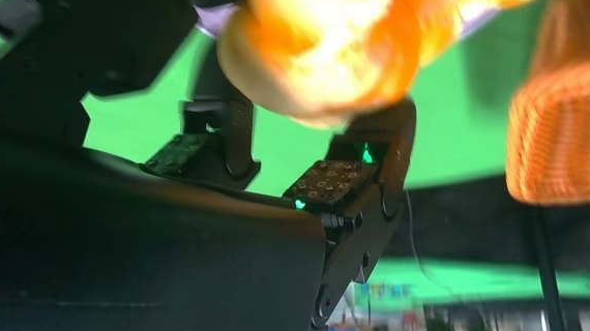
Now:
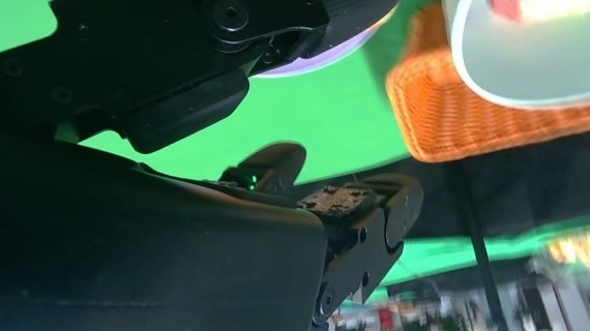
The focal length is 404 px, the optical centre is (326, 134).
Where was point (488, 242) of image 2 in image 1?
[560, 276]
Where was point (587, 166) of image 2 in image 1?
out of view
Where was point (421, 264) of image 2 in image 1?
[471, 287]
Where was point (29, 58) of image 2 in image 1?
on the gripper
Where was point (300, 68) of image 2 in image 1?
hidden
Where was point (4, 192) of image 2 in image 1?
on the gripper
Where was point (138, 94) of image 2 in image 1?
on the gripper
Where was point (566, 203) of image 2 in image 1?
out of view
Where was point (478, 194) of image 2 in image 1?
[552, 219]
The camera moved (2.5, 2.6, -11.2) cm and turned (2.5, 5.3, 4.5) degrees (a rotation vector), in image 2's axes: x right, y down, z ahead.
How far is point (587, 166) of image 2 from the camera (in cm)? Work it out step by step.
Same point in image 1: out of view, so can't triangulate
Depth by eye ≈ 81.7 cm
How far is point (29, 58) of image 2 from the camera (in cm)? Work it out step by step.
Same point in image 1: it moves with the camera, so can't triangulate
Depth by eye ≈ 6.2 cm
